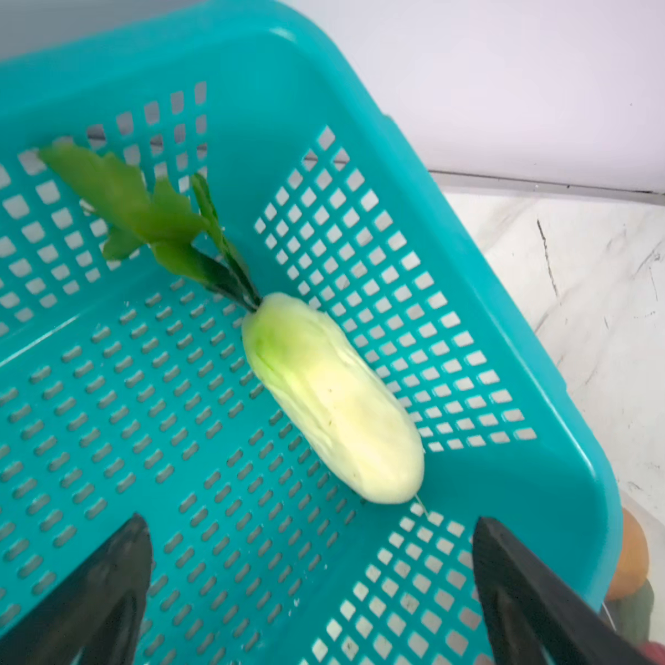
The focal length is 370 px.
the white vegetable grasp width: 0.046 m
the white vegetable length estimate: 0.124 m
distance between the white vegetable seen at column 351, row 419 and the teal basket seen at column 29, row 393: 0.152 m
